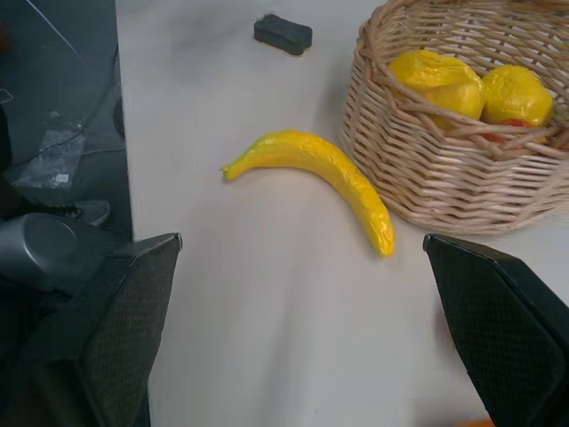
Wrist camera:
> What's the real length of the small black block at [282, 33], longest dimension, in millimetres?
75mm
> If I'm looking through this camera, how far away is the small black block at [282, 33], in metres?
0.430m
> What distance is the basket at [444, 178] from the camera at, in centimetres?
23.9cm
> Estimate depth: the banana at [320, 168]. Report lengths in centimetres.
29.2cm
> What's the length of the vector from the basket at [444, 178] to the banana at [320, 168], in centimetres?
9.6cm
